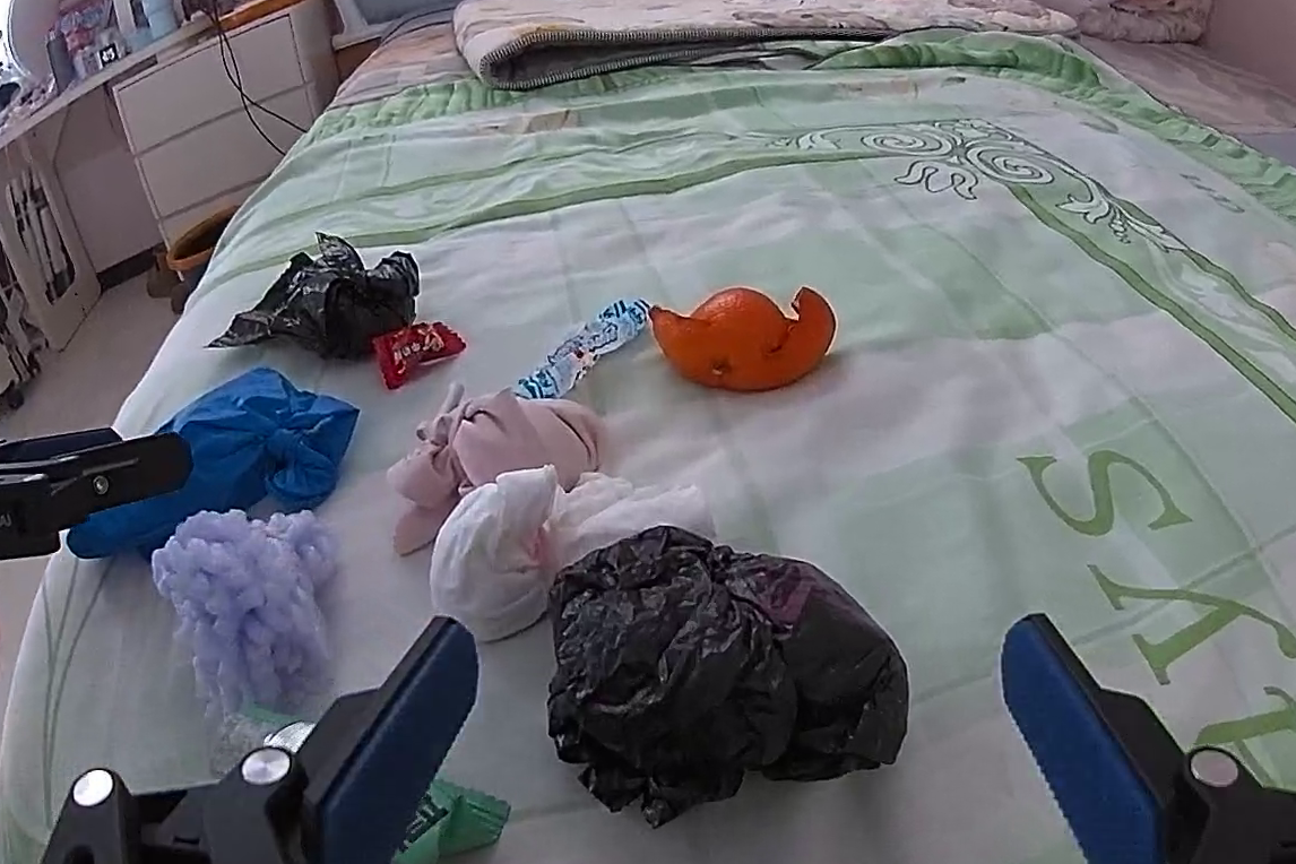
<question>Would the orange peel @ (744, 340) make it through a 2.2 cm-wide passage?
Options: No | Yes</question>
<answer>No</answer>
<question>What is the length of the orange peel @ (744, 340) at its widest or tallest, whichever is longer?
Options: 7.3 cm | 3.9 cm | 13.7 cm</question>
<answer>7.3 cm</answer>
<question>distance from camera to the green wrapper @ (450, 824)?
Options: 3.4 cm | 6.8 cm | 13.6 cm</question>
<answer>13.6 cm</answer>
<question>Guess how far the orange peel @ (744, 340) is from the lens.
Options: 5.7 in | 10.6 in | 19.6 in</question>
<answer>10.6 in</answer>
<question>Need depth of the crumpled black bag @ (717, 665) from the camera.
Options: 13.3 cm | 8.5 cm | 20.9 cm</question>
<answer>13.3 cm</answer>
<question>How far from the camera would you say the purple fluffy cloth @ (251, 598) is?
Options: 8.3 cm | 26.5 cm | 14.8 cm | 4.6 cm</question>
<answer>14.8 cm</answer>
